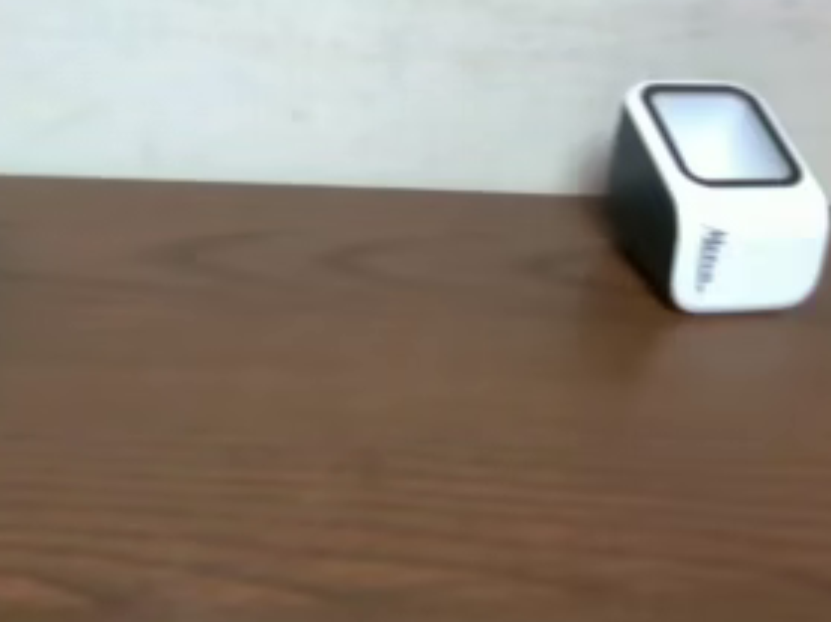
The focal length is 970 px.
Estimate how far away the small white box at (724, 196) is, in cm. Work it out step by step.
Physical span ≈ 11.5 cm
Endpoints: (609, 196), (823, 196)
Span in the image = 823 − 609 = 214 px
Depth = focal length × physical span / span in the image = 970 × 11.5 / 214 = 52.1 cm
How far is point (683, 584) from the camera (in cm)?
34.5
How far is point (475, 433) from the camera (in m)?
0.410
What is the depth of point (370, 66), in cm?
57.6
